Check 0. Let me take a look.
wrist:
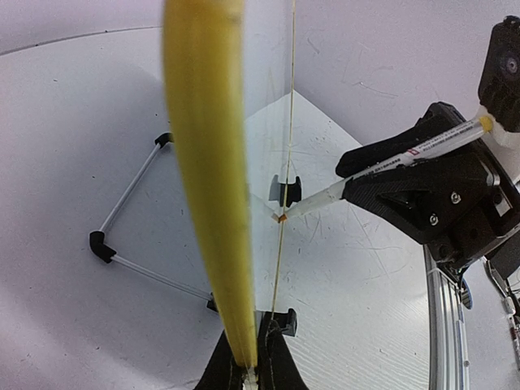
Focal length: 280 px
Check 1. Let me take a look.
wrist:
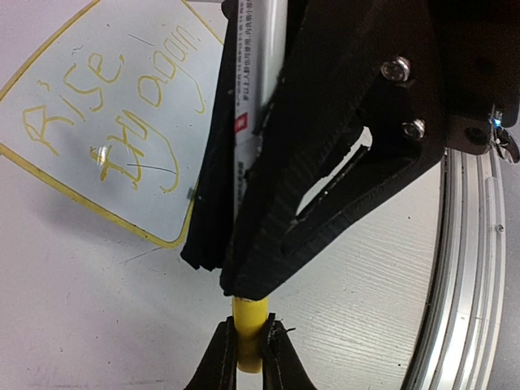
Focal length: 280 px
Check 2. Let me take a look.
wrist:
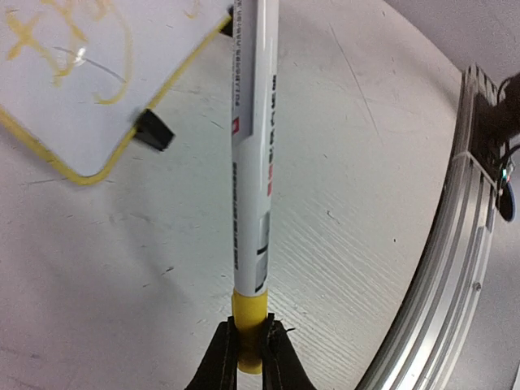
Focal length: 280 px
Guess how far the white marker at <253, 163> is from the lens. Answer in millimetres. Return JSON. {"answer_mm": 60}
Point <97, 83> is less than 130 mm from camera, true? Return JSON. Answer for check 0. {"answer": false}
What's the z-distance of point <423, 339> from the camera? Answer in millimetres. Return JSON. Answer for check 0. {"answer_mm": 300}
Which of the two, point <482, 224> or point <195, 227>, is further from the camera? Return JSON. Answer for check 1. {"answer": "point <482, 224>"}
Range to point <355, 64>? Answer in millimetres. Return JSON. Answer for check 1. {"answer_mm": 42}
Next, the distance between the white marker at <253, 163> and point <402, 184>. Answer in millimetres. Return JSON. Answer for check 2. {"answer_mm": 255}
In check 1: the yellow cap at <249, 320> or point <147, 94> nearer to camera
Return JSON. {"answer": "yellow cap at <249, 320>"}
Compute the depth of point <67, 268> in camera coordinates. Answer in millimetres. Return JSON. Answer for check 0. {"answer_mm": 164}
